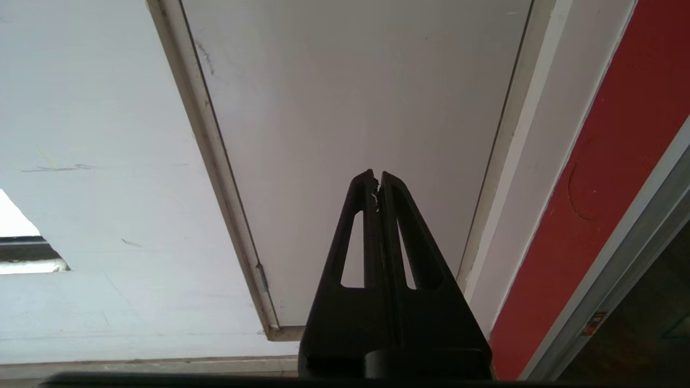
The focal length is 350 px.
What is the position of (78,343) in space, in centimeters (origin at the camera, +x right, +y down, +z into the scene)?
(-78.3, 42.9, 101.4)

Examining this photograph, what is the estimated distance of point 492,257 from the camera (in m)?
0.77

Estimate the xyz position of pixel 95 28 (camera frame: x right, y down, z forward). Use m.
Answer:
(-0.339, -0.227, 0.471)

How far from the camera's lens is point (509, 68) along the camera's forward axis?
0.55 m

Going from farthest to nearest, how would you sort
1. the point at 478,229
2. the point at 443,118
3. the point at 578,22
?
the point at 478,229
the point at 443,118
the point at 578,22

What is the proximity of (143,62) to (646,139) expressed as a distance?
69.0 cm

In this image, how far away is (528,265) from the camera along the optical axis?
2.453 ft

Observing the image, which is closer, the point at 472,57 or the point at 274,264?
the point at 472,57

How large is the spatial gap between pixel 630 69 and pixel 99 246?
990 millimetres

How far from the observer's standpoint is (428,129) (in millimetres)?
609

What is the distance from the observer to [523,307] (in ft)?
2.55

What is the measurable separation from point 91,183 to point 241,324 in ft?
1.71

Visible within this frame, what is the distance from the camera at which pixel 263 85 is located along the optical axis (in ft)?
1.81

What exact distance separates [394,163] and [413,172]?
4.5cm

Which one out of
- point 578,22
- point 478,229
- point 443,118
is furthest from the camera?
point 478,229

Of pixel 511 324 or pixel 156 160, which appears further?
pixel 511 324

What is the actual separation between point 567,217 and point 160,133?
70.5 cm

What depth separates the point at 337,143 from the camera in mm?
621

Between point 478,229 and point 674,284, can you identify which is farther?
point 478,229

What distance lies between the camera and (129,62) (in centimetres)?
50.0

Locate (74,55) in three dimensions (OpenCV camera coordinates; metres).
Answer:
(-0.384, -0.199, 0.492)

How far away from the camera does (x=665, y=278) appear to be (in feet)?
1.83

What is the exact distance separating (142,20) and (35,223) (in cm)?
52.2
